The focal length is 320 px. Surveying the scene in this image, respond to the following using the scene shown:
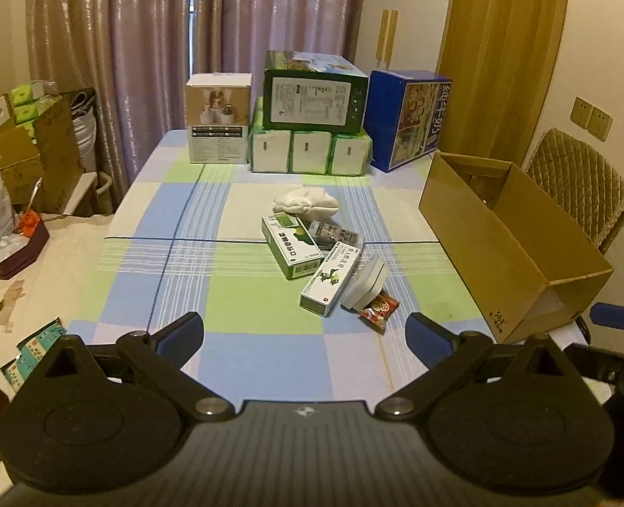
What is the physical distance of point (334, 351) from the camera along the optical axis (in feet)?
1.196

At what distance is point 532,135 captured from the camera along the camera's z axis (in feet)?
3.014

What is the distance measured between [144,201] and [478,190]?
671 millimetres

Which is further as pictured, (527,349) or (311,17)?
(311,17)

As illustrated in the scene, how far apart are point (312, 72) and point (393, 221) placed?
316 millimetres

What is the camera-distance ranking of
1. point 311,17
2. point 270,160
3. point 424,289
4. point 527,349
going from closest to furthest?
point 527,349
point 424,289
point 270,160
point 311,17

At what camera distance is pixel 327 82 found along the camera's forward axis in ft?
1.751

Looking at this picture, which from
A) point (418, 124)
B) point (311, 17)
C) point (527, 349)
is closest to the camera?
point (527, 349)

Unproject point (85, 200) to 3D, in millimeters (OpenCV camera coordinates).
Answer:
(-984, -219, 1108)

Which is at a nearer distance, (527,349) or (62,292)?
(527,349)

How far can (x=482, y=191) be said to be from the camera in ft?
1.969

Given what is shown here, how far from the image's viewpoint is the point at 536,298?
1.019 ft

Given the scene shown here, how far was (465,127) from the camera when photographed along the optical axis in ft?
2.858

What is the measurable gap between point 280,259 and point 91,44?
5.127ft

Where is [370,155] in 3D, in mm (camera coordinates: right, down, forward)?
(126, -207, 647)

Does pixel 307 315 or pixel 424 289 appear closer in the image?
pixel 307 315

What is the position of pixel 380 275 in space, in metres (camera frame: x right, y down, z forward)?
(0.085, 0.028, 0.390)

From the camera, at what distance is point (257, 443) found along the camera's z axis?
0.051 metres

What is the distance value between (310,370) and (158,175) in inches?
20.05

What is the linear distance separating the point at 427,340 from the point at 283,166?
0.578 meters

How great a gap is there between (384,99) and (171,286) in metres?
0.555

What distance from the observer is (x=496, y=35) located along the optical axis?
2.148ft

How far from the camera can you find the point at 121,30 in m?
1.029
